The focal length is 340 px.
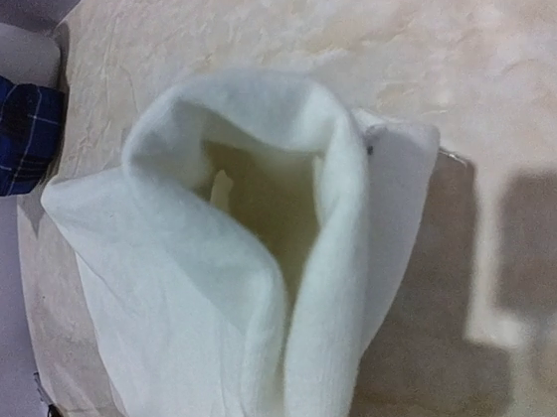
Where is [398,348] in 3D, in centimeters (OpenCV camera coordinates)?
(5.4, 6.4, 13.8)

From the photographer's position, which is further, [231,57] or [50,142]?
[50,142]

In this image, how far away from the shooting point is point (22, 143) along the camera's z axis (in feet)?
1.012

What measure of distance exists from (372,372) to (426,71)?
0.140 meters

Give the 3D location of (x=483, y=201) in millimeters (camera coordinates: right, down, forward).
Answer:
(81, -3, 117)

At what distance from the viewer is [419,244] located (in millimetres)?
133

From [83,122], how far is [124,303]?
0.216 m

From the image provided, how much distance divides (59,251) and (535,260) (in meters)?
0.468

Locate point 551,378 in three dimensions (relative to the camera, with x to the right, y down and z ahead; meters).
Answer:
(0.114, 0.072, 0.097)

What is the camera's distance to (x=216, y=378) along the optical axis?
0.566ft

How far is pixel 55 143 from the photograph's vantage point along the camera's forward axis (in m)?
0.351

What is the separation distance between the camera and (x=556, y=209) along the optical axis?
0.100 metres

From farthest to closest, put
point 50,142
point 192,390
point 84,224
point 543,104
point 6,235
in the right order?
point 6,235, point 50,142, point 84,224, point 192,390, point 543,104

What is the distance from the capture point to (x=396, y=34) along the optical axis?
0.438 feet

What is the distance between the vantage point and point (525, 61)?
102 mm

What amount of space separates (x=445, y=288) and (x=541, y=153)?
68mm

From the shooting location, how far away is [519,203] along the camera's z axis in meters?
0.108

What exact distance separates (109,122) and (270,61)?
7.21 inches

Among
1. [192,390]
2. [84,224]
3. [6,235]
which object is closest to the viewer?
[192,390]

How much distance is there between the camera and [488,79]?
0.112m

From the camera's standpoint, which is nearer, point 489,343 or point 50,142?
point 489,343

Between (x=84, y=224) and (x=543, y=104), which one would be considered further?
(x=84, y=224)

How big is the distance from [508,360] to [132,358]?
0.241 meters
